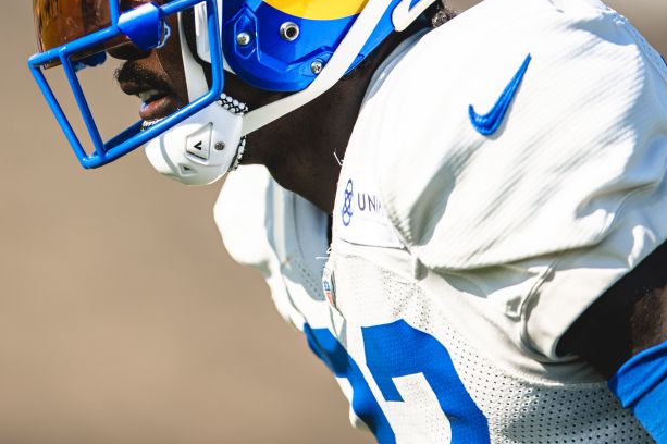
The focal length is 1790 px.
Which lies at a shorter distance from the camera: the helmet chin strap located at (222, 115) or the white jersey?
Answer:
The white jersey
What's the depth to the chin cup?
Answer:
1.22 meters
